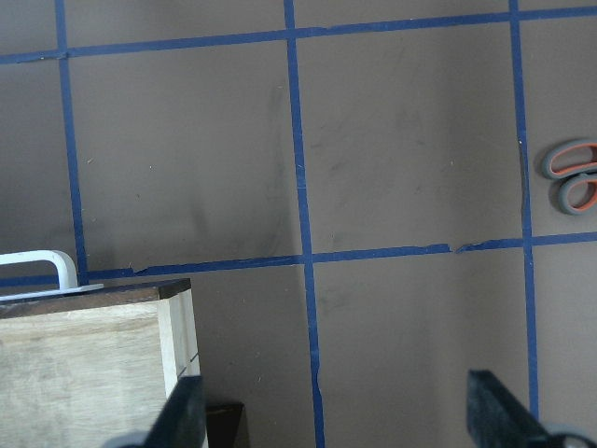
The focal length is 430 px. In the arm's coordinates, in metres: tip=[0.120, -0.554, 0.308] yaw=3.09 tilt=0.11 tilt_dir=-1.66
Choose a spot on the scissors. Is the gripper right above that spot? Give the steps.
Scissors: at (581, 173)
Where the gripper would land: (313, 282)
Error right in the picture ~ 0.286 m
Error up in the picture ~ 0.110 m
Picture right, in the arm's axes = (cos(yaw), sin(yaw)) = (cos(3.09), sin(3.09)) = (-0.999, 0.052)
Picture up, in the arm's axes = (-sin(yaw), cos(yaw)) = (-0.052, -0.999)
Move = error right * picture right + error up * picture up = 0.286 * (-0.999, 0.052) + 0.110 * (-0.052, -0.999) = (-0.291, -0.095) m
Target = tip + move = (0.120, -0.554) + (-0.291, -0.095) = (-0.171, -0.649) m
Length of the move = sqrt((-0.291)**2 + (-0.095)**2) = 0.306 m
Lined up (within 0.02 m)? 0.306 >= 0.02, so no
